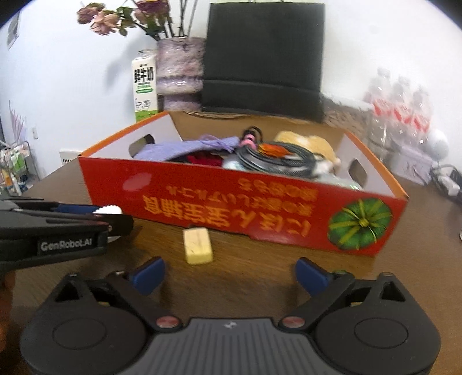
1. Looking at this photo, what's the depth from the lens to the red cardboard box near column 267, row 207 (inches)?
~6.8 inches
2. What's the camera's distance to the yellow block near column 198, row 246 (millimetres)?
~177 millimetres
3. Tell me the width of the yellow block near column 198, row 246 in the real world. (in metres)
~0.022 metres
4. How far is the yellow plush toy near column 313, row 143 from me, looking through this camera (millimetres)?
~287 millimetres
